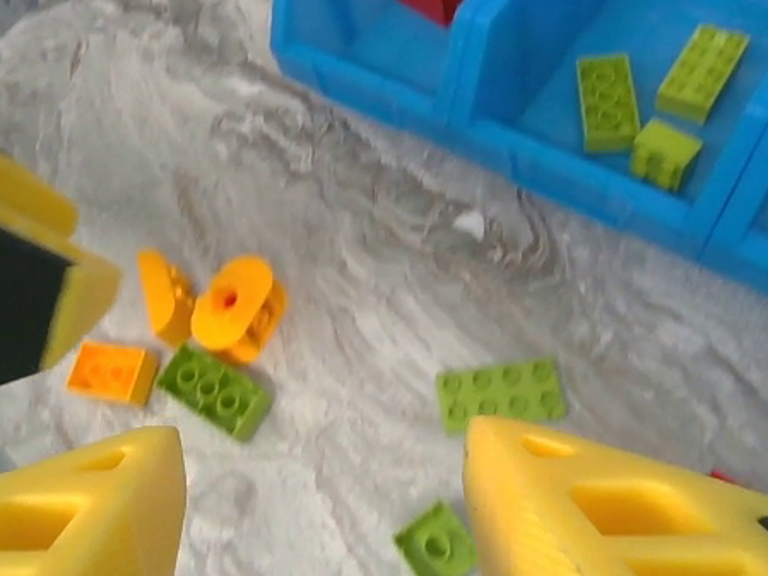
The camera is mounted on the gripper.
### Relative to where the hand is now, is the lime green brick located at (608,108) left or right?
Right, judging by the image.

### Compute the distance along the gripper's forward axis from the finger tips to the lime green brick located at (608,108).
I'd say 32.9 centimeters.

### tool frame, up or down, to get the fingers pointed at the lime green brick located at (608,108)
You'd move down.

